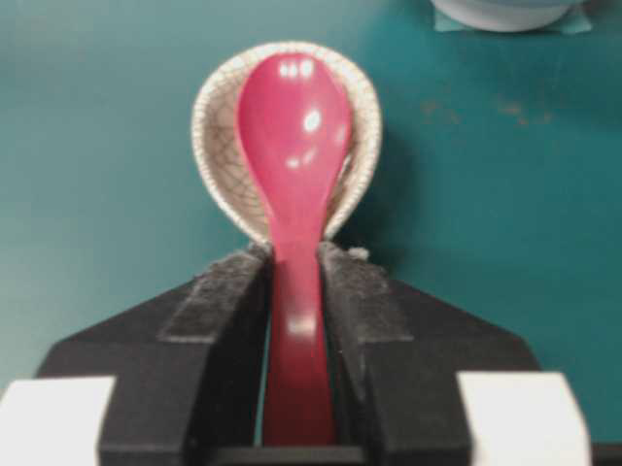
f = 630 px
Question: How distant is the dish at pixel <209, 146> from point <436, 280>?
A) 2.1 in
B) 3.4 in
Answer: B

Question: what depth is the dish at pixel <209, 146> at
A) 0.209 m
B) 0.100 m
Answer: A

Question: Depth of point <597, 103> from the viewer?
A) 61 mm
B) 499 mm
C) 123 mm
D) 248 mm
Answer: D

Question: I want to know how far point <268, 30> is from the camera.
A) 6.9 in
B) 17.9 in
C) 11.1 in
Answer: C

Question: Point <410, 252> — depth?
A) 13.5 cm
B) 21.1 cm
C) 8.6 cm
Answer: B

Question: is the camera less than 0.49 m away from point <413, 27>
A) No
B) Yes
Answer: B

